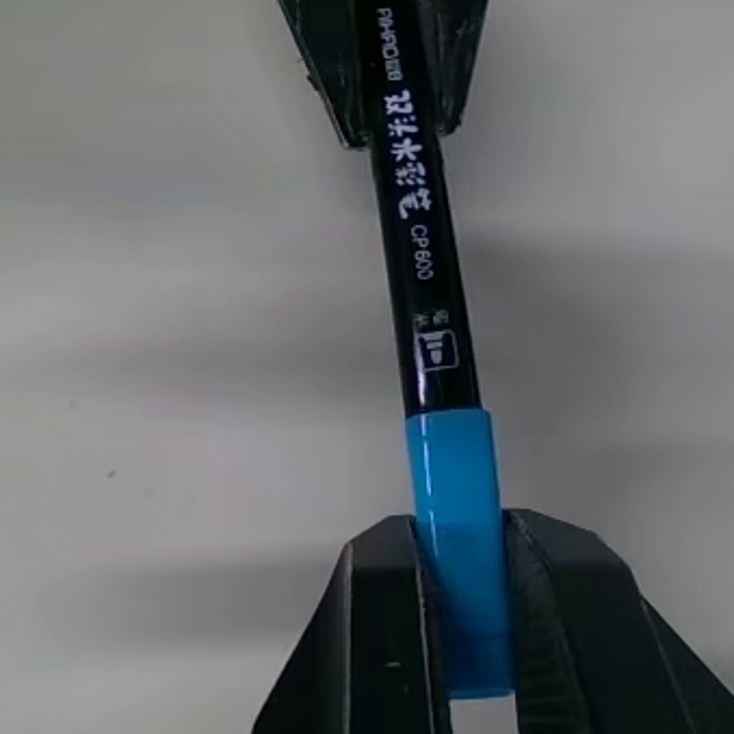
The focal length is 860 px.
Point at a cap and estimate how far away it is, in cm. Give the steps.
Pixel: (449, 535)
Edges: (446, 412), (481, 698)
Size in the image = √((481 - 446)² + (698 - 412)²) = 288 px
Actual size ≈ 3.2 cm
Distance from the camera = focal length · actual size / size in the image = 860 · 3.2 / 288 = 9.6 cm
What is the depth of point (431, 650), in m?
0.071
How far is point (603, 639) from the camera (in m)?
0.070
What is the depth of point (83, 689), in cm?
14.0
